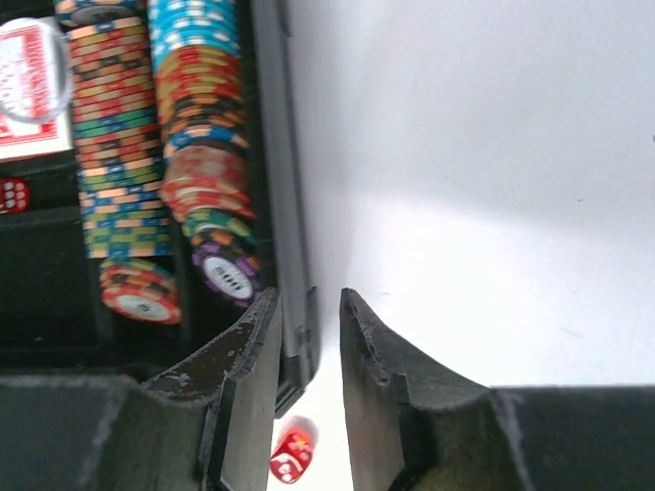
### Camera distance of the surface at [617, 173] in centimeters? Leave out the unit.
20

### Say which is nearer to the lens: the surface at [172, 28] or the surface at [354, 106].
surface at [172, 28]

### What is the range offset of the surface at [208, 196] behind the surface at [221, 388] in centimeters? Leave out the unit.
12

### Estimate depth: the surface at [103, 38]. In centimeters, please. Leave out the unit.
19

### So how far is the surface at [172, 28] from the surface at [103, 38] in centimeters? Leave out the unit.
3

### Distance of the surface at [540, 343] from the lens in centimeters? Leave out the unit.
21

